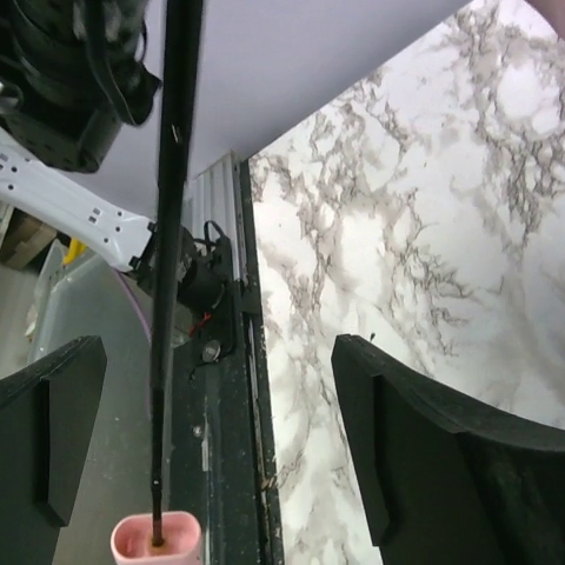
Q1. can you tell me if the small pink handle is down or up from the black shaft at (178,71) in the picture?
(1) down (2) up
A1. (1) down

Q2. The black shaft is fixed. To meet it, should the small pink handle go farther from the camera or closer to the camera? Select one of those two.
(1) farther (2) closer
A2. (2) closer

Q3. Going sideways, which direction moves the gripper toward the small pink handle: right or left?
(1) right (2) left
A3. (2) left

